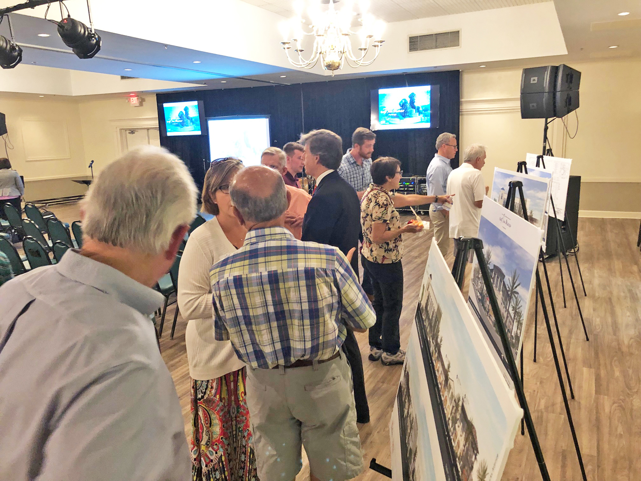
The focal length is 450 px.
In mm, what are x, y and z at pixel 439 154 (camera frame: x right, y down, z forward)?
(1335, -967, 5102)

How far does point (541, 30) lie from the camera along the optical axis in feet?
23.2

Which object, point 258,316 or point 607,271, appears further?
point 607,271

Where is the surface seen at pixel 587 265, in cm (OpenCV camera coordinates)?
(330, 31, 561)

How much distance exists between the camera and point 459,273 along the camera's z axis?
4.17ft

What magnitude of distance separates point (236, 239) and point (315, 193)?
712mm

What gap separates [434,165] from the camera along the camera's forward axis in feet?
17.1

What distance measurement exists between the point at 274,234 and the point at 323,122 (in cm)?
922

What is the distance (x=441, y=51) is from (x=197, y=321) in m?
7.55

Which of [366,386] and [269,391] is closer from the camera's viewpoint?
[269,391]

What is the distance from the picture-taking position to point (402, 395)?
5.12 ft

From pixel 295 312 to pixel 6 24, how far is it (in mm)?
5259

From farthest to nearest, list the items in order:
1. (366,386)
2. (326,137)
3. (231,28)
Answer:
(231,28)
(366,386)
(326,137)

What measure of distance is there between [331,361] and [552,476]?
1.41 metres

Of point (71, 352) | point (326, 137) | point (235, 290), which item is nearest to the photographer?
point (71, 352)

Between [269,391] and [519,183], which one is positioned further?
[519,183]

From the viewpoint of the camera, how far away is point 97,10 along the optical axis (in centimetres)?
489

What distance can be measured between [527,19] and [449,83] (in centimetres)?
194

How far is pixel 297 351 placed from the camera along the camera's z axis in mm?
1552

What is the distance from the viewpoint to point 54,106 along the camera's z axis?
1303 centimetres

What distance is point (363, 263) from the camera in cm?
337

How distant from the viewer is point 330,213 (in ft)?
7.83

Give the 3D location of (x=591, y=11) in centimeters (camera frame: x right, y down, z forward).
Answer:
(263, -222, 441)
